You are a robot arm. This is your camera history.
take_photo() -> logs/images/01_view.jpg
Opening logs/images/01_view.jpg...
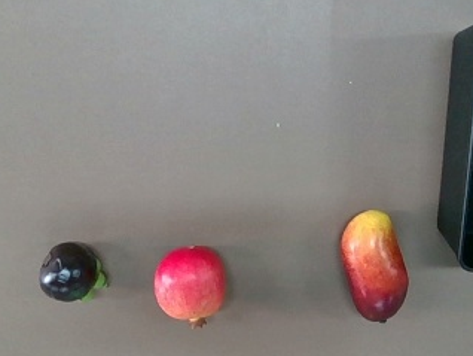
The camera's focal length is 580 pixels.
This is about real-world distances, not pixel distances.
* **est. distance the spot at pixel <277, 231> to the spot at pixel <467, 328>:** 25 cm
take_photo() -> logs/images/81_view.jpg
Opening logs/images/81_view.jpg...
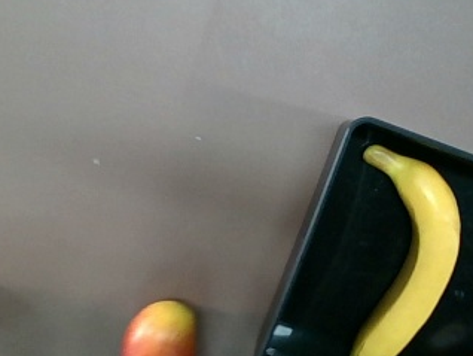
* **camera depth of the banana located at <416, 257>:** 46 cm
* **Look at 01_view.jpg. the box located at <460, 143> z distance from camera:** 56 cm
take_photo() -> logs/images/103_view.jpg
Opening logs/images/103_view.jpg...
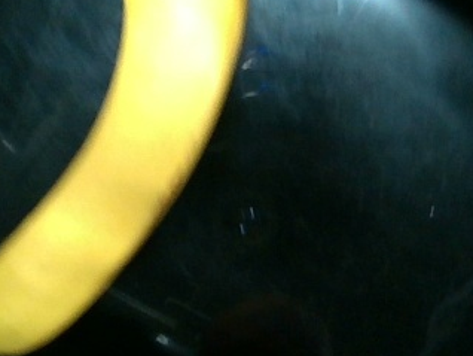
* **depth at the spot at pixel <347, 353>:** 23 cm
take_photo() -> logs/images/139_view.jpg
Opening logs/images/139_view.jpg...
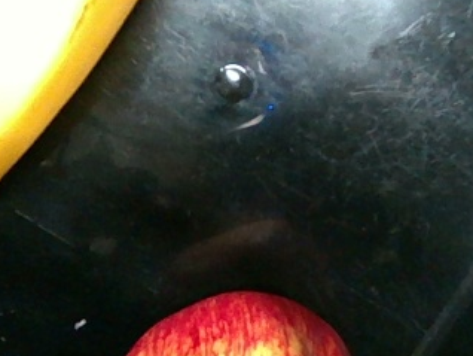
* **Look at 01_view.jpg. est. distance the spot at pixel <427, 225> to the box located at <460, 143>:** 12 cm
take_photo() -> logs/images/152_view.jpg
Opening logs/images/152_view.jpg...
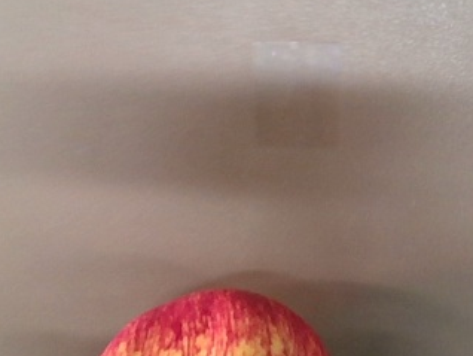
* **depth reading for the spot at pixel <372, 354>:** 18 cm
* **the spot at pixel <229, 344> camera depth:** 13 cm
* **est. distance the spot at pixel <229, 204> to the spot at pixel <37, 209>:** 6 cm
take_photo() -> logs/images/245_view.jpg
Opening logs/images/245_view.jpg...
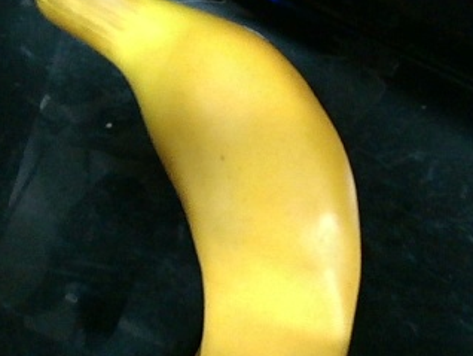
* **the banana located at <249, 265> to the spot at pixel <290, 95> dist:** 4 cm
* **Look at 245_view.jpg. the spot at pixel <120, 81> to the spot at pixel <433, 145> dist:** 8 cm
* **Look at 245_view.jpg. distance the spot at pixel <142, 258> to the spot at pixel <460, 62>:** 10 cm
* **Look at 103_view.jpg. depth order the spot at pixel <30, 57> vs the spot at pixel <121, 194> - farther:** the spot at pixel <30, 57>
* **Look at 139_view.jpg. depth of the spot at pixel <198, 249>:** 17 cm
